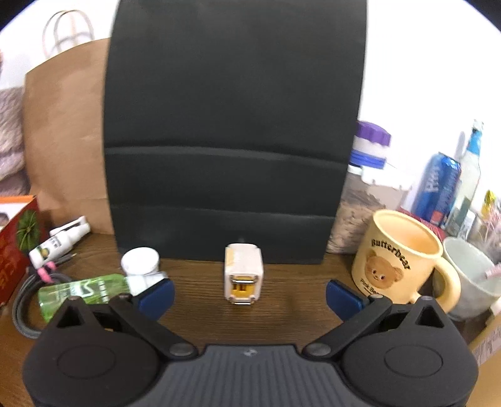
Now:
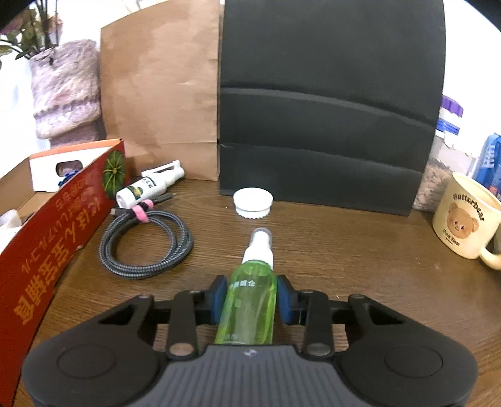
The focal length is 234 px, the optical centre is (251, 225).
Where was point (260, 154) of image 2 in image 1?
[147, 214]
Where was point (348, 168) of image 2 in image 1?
[240, 223]
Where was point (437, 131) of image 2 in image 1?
[353, 168]
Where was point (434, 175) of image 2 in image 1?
[353, 216]
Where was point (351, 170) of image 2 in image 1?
[244, 224]
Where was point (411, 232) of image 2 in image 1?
[320, 285]
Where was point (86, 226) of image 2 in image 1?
[6, 284]
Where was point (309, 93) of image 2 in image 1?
[190, 145]
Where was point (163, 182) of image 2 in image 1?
[68, 241]
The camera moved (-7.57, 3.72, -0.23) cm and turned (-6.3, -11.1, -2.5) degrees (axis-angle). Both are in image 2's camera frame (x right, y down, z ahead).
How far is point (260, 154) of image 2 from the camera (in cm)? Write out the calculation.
Same point in image 1: (147, 214)
Lens distortion: too large to triangulate
Depth ≈ 25.6 cm
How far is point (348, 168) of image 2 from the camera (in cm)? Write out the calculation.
Same point in image 1: (240, 223)
Lens distortion: too large to triangulate
Depth ≈ 25.0 cm
